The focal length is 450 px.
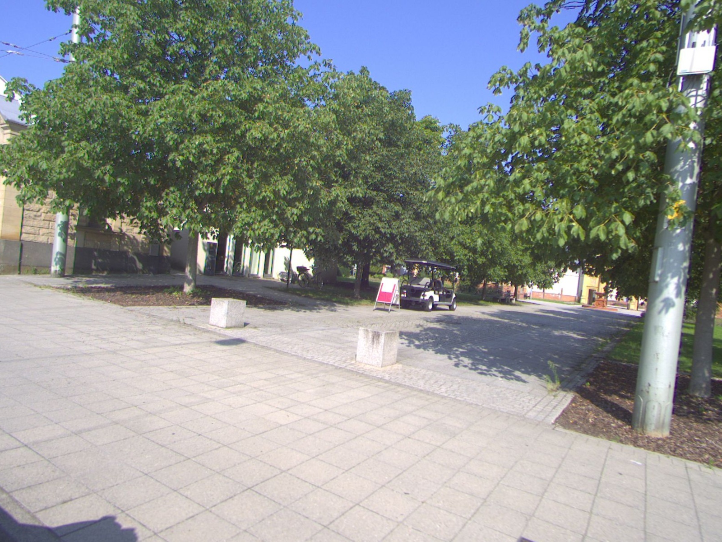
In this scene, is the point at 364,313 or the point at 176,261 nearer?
the point at 364,313

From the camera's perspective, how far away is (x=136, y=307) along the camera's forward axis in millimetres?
10760

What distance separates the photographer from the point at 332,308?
14965mm

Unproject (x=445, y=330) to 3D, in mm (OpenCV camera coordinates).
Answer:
(2244, 1512, 11568)

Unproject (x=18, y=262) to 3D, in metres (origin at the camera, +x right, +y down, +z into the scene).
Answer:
(-10.61, -0.24, 14.53)

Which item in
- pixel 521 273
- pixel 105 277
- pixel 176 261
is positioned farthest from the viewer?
pixel 521 273

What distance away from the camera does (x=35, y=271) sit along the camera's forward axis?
14.9 metres

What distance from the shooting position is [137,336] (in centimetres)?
717

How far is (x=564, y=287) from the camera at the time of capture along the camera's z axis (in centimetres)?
7455

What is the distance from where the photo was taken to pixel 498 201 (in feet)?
19.4

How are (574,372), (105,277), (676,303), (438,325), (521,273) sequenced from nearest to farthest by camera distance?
(676,303) → (574,372) → (438,325) → (105,277) → (521,273)

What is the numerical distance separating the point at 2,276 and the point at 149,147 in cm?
721

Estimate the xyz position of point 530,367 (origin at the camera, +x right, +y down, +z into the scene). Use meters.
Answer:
(3.01, 1.65, 7.70)

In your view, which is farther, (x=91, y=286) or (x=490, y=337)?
(x=91, y=286)

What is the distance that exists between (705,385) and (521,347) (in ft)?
13.9

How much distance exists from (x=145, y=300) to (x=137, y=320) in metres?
3.20

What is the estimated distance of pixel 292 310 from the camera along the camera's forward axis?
41.8 ft

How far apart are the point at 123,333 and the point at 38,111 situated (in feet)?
17.1

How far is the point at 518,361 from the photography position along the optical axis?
8235 mm

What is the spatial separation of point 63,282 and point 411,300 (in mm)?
11320

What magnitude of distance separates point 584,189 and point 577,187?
38 cm

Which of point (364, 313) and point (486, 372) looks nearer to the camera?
point (486, 372)

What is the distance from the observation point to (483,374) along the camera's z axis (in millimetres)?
6745
